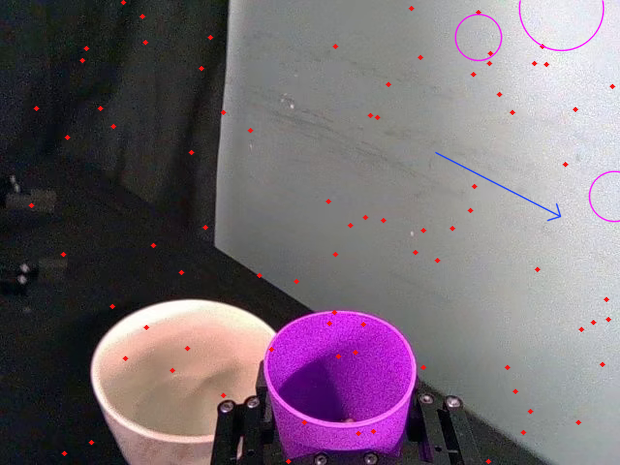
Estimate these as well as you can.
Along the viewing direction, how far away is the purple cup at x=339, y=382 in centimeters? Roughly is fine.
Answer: Approximately 16cm.
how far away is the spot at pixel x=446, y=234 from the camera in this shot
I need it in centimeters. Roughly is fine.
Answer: Approximately 66cm.
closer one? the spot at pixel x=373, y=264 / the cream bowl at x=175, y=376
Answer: The cream bowl at x=175, y=376.
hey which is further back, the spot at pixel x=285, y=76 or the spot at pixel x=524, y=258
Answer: The spot at pixel x=285, y=76.
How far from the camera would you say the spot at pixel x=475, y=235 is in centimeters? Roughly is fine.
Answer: Approximately 64cm.
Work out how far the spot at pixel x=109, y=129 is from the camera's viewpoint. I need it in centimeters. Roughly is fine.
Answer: Approximately 80cm.
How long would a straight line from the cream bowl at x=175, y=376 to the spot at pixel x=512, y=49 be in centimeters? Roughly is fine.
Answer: Approximately 61cm.
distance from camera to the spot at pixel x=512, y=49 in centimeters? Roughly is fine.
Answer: Approximately 55cm.
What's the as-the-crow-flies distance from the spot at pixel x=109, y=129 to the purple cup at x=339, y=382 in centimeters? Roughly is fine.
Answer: Approximately 82cm.
